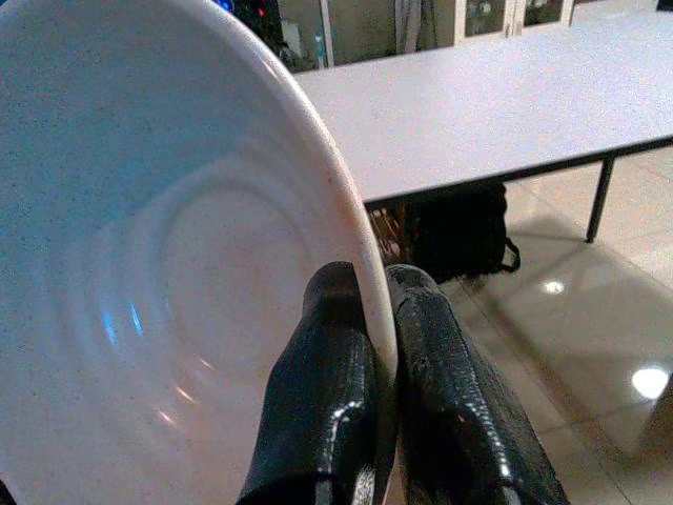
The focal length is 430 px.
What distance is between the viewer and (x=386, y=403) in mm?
66

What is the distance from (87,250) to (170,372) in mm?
48

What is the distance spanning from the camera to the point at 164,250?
5.46 inches

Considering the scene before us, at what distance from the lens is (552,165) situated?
1.460ft

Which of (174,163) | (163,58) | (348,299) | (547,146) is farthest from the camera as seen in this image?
(547,146)

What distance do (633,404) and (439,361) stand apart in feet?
3.666

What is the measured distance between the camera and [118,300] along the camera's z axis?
14.4 cm

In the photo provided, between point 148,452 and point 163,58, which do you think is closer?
point 163,58

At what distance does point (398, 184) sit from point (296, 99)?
1.276 ft

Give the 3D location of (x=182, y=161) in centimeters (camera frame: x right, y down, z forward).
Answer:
(-4.4, -2.4, 12.2)

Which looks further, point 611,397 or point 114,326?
point 611,397

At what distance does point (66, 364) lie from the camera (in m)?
0.144

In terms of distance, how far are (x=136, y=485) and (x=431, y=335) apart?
0.124 metres

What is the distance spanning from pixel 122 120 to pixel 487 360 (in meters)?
0.109

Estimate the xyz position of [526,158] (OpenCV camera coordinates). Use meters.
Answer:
(0.200, -0.094, 0.452)

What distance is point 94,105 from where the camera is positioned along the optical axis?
11.3 cm

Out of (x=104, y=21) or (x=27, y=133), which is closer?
(x=104, y=21)

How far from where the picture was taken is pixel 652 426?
0.887 meters

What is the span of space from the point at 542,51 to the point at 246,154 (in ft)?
3.033

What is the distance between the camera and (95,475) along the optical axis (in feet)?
0.459

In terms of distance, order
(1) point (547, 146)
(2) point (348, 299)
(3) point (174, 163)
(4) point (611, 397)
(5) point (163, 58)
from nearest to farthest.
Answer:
(2) point (348, 299), (5) point (163, 58), (3) point (174, 163), (1) point (547, 146), (4) point (611, 397)

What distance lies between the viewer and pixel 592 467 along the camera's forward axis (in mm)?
846

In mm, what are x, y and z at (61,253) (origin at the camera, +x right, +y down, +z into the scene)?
(-88, 2, 137)
